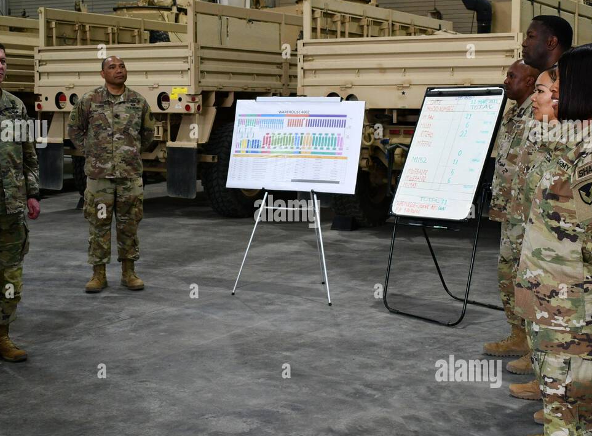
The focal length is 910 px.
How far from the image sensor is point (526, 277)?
312cm

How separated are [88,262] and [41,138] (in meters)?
4.58

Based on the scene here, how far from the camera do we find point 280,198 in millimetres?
10859

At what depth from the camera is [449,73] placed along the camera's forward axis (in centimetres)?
804

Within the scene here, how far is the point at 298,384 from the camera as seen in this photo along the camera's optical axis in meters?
4.42

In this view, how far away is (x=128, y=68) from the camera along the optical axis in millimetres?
9768

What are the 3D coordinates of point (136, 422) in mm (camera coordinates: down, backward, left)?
(878, -3887, 683)

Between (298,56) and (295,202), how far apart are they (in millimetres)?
1887

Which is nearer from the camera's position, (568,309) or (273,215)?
(568,309)

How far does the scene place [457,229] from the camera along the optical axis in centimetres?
551

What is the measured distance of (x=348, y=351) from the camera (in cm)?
499

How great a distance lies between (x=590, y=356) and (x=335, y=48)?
20.1 feet

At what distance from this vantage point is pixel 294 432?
3768 millimetres

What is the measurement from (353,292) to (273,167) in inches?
42.3

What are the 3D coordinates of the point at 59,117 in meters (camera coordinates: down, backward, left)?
(-1.16, -10.55, 2.73)

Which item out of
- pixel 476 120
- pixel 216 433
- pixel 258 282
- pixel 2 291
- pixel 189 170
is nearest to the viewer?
pixel 216 433

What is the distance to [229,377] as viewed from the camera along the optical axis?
4.54 meters

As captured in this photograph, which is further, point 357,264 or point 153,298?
point 357,264

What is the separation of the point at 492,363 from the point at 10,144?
2779 millimetres

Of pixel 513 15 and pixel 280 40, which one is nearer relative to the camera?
pixel 513 15

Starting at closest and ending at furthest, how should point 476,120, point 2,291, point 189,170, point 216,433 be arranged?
point 216,433
point 2,291
point 476,120
point 189,170

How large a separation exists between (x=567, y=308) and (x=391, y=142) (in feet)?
18.9

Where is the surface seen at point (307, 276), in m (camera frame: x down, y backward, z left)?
(0.45, -7.00, -0.09)
